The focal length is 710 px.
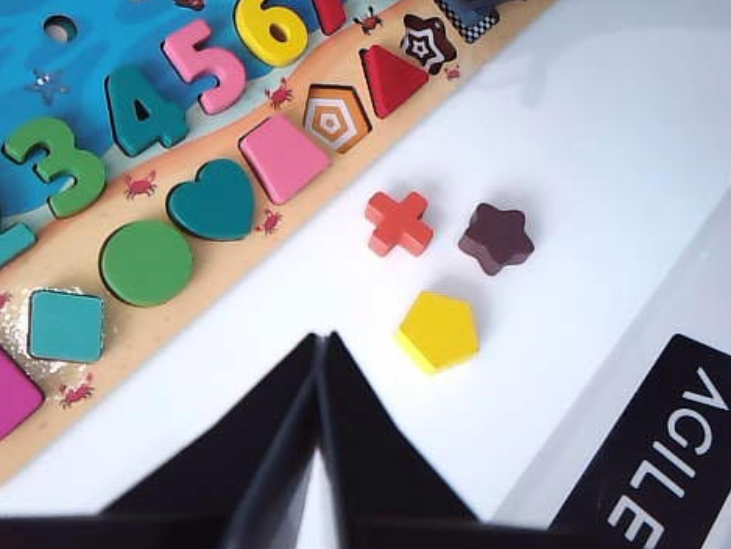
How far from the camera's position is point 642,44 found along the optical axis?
1.452ft

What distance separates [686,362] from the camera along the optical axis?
1.218ft

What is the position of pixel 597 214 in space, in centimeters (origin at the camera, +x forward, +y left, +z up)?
(37.2, -12.2, 3.2)

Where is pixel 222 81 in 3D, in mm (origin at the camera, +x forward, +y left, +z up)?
(355, 73, 98)

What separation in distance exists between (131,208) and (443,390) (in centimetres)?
16.3

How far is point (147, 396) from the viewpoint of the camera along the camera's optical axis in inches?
11.63

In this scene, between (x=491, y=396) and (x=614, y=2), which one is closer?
(x=491, y=396)

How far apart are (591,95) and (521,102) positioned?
0.153 ft

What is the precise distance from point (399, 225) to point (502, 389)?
3.52 inches

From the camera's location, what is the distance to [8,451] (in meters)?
0.278

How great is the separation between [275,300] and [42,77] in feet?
0.487

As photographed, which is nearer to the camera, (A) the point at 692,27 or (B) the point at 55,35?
(B) the point at 55,35

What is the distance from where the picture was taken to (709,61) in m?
0.448

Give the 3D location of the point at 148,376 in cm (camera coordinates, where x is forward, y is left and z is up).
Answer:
(30.0, 9.1, -4.3)

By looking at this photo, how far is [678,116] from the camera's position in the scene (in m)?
0.419

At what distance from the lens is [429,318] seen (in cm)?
32.8

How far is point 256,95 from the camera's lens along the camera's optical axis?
0.362m

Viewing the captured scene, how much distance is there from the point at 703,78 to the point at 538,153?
0.141m

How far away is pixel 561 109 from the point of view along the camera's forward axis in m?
0.401

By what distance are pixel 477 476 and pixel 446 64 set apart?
22.6 centimetres
